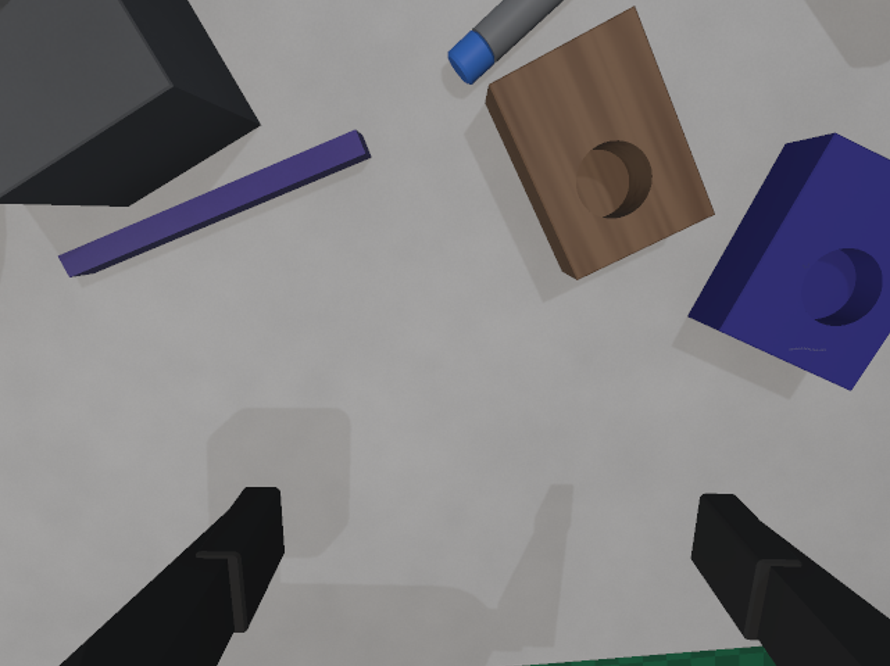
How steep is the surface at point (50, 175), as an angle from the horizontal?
approx. 90°
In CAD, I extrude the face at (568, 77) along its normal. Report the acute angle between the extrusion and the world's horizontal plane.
approx. 90°
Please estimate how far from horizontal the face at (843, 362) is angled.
approx. 0°
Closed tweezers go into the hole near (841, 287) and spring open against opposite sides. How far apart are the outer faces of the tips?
approx. 1.0 in
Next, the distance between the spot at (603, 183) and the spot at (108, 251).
approx. 6.8 in
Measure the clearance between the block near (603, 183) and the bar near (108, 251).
approx. 1.7 in
